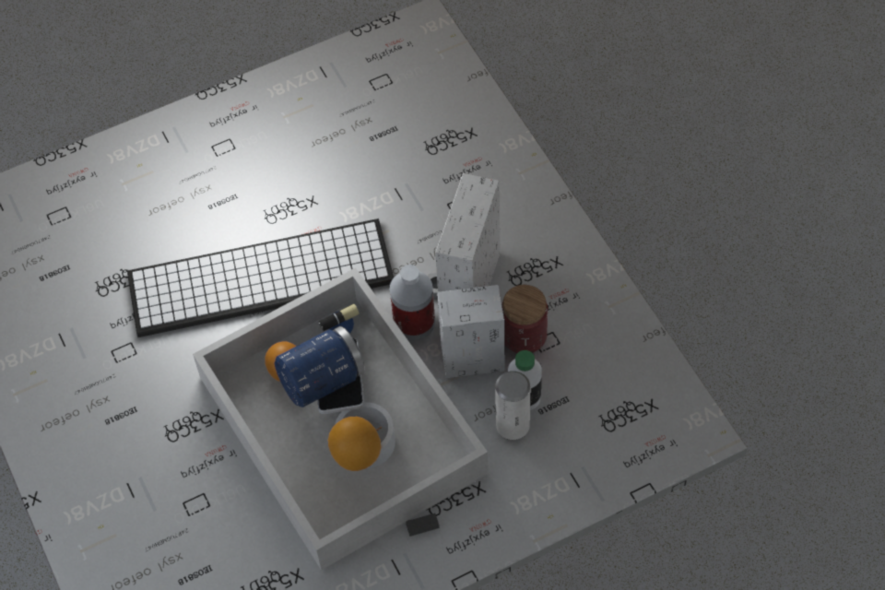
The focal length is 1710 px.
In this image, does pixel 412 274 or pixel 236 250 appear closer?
pixel 412 274

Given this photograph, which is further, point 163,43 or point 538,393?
point 163,43

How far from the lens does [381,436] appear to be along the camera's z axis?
271.1 cm

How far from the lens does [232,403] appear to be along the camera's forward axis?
2.67 m

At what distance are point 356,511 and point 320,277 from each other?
429 millimetres

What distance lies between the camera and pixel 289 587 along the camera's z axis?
101.68 inches

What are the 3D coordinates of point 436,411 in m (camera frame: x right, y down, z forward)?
(-0.010, 0.185, 2.726)

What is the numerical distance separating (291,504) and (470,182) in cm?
58.1

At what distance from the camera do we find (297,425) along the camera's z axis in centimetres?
272.7

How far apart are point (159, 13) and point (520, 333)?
5.715 ft

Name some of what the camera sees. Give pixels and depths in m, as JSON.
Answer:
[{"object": "block", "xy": [422, 525], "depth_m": 2.618}, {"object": "jar", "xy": [319, 366], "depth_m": 2.637}]

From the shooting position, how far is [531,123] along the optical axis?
12.708ft

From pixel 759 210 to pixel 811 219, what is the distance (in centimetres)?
11.4

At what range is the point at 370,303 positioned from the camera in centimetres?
277.4

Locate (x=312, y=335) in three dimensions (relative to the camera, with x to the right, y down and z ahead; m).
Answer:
(-0.214, 0.066, 2.816)

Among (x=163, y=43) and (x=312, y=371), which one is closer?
(x=312, y=371)

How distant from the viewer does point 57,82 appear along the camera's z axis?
3.99m

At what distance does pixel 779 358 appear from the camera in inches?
138.79
